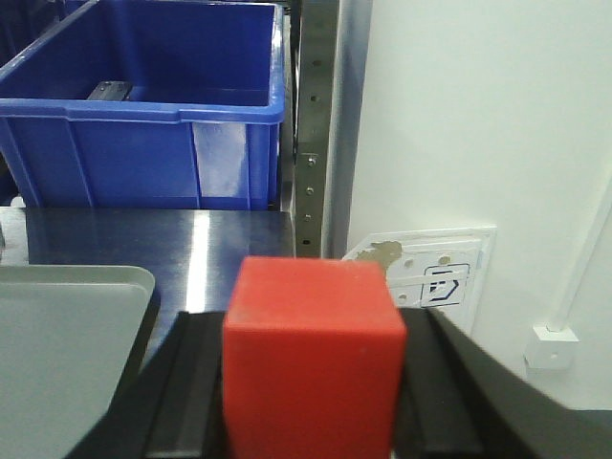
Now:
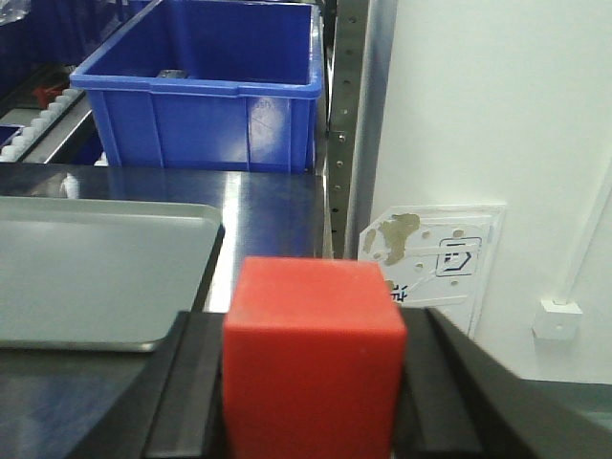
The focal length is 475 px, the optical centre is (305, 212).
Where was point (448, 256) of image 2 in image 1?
[433, 285]
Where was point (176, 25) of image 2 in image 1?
[118, 29]
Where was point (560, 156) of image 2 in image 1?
[556, 174]
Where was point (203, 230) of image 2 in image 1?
[132, 298]
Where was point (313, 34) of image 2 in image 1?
[274, 41]
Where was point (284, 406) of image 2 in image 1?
moved
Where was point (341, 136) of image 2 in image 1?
[311, 159]
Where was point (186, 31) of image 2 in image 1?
[131, 35]
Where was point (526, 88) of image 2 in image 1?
[519, 100]
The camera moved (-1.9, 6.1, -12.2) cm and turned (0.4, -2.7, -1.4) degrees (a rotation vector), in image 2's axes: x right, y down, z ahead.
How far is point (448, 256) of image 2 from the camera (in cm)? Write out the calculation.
Match in image 1: (433, 285)
Lens distortion: small
Corrected for the turn = (433, 285) rotated by (-0.4, 2.7, 1.4) degrees = (456, 293)
Shift in y = 293 - 256 = 37 px
Pixels from centre = 293 - 212 = 81 px
Depth = (focal length · move down - pixels from centre · move ahead) / shift = (475 · 6.1 - 81 · (-12.2)) / 37 = (2897.5 - (-988.2)) / 37 = 3885.7 / 37 = 105.0 cm
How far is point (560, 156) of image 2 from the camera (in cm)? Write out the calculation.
Match in image 1: (556, 174)
Lens distortion: small
Corrected for the turn = (556, 174) rotated by (-0.4, 2.7, 1.4) degrees = (586, 183)
Shift in y = 183 - 156 = 27 px
Pixels from centre = 183 - 212 = -29 px
Depth = (focal length · move down - pixels from centre · move ahead) / shift = (475 · 6.1 - (-29) · (-12.2)) / 27 = (2897.5 - 353.8) / 27 = 2543.7 / 27 = 94.2 cm
